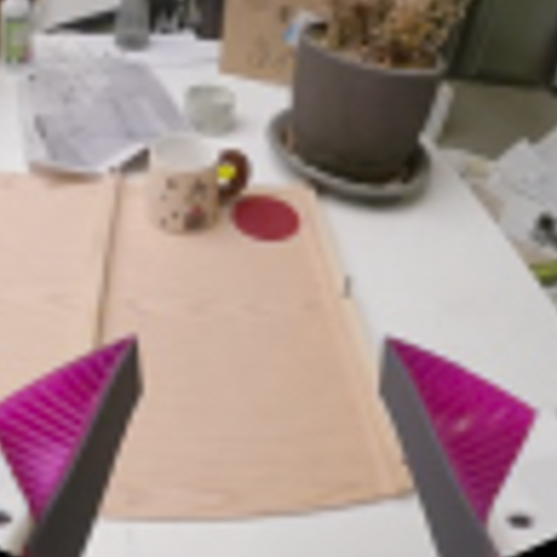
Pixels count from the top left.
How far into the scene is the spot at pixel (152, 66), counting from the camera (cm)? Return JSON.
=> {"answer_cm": 96.3}
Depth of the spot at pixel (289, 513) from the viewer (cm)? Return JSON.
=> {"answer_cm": 39.1}
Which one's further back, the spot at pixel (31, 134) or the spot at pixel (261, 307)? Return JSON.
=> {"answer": "spot at pixel (31, 134)"}
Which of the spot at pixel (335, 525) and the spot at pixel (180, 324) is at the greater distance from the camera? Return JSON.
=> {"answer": "spot at pixel (180, 324)"}
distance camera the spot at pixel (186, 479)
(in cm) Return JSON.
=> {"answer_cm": 39.8}
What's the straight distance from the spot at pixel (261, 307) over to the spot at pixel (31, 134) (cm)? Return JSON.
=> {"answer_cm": 44.8}
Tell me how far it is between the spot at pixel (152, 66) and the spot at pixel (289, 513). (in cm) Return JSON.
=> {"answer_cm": 90.2}
